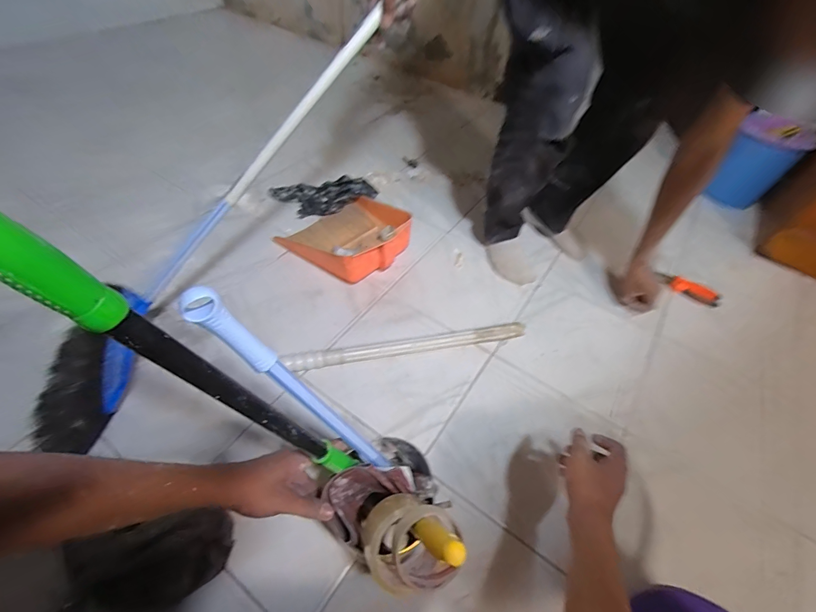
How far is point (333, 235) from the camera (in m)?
0.932
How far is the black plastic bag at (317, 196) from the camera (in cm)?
111.3
